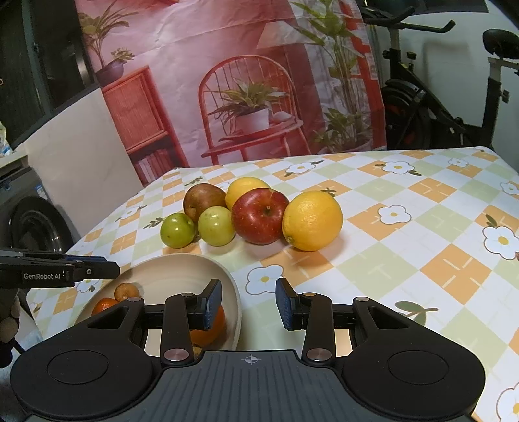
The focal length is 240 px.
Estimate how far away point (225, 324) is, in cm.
17.8
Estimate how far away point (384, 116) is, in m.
1.079
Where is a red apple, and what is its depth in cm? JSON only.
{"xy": [259, 216], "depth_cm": 24.7}
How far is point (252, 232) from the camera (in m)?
0.249
